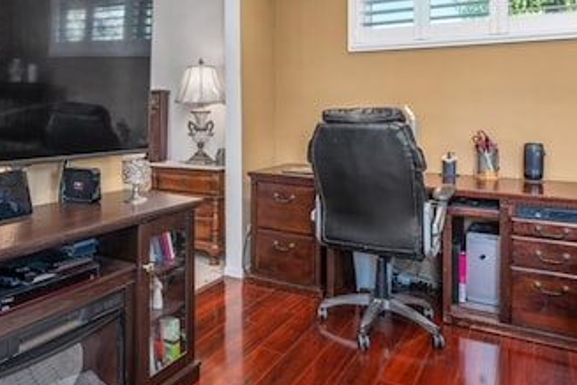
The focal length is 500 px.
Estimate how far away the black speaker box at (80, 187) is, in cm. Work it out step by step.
Opposite edges: (59, 186), (101, 186)
Physical size ≈ 17.4 cm
Size in pixels = 101 − 59 = 42 px
Distance = focal length × physical size ÷ size in pixels = 500 × 17.4 ÷ 42 = 207.1 cm
